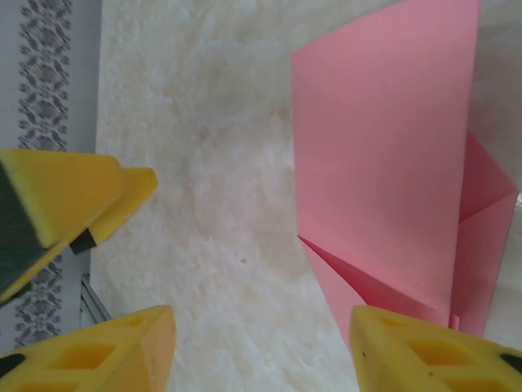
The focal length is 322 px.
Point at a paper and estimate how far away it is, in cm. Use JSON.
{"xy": [383, 163], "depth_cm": 13.7}
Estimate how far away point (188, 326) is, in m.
0.280
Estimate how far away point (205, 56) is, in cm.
26.0
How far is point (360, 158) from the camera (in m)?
0.147
